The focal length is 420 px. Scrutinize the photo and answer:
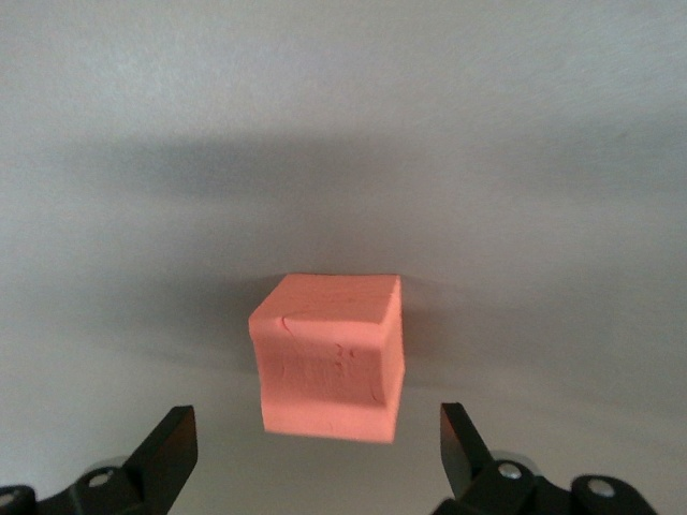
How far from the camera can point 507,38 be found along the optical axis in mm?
176

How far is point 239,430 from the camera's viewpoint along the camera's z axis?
0.27 m

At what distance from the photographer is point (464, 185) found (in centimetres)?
19.8

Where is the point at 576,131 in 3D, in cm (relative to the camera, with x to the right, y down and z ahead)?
(10.2, -5.7, 18.2)

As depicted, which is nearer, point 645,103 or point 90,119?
point 645,103

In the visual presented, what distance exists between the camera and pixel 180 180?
0.23m

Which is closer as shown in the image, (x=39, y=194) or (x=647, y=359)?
(x=647, y=359)

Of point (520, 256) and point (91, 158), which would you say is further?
point (91, 158)

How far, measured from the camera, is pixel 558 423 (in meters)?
0.23

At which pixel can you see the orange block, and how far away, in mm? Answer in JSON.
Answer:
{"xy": [330, 357], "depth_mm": 169}

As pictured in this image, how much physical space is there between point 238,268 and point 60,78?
14.0 centimetres

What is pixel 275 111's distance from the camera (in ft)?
0.68

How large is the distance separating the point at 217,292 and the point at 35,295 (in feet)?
0.44

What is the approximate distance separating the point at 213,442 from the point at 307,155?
20.5 cm

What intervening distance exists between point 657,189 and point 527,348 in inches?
3.78

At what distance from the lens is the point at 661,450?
0.730 ft

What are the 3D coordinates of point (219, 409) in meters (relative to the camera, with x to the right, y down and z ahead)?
(-0.084, 0.099, 0.273)

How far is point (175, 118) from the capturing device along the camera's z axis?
21.7 cm
